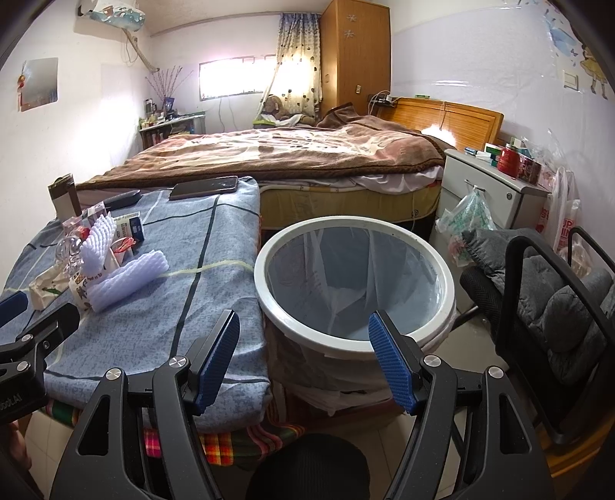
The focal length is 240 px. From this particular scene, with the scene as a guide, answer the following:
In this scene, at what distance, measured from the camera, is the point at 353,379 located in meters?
0.21

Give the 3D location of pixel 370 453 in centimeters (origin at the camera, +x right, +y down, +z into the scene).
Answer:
(18.5, 52.9, 45.0)

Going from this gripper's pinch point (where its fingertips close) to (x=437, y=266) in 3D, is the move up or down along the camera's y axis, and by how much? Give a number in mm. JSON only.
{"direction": "up", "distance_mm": 23}

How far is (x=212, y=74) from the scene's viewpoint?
6.872 ft

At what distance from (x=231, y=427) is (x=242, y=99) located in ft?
10.13

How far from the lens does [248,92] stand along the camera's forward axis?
2.33 metres

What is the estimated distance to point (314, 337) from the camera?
192 millimetres

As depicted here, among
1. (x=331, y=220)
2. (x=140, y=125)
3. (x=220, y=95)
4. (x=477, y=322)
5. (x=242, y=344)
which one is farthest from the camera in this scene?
(x=220, y=95)

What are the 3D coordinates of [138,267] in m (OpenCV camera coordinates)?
(-0.186, 0.014, 0.226)

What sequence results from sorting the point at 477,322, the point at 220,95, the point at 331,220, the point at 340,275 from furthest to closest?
1. the point at 220,95
2. the point at 477,322
3. the point at 340,275
4. the point at 331,220

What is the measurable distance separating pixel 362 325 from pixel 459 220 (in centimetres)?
60.2

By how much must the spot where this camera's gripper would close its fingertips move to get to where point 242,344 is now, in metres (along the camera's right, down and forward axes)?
(-0.053, 0.041, 0.064)

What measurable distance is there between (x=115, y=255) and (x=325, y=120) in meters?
2.15

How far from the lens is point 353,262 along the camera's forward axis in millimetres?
394

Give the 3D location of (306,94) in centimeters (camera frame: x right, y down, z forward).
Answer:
(5.8, -193.0, 237.4)

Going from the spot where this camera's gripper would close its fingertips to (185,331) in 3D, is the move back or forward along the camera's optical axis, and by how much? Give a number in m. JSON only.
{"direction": "forward", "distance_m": 0.063}

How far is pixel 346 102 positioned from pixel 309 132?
2.073 ft

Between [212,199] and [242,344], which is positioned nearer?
[242,344]

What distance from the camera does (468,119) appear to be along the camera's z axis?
2.983 ft

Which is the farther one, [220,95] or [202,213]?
[220,95]

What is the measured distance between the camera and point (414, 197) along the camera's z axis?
88.2 cm

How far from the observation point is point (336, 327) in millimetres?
402

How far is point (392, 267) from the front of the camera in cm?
35.3

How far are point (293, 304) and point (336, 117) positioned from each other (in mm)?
2092

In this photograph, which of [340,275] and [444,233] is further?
[444,233]

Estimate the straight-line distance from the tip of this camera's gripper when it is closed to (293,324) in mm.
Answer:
78

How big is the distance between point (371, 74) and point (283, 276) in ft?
7.67
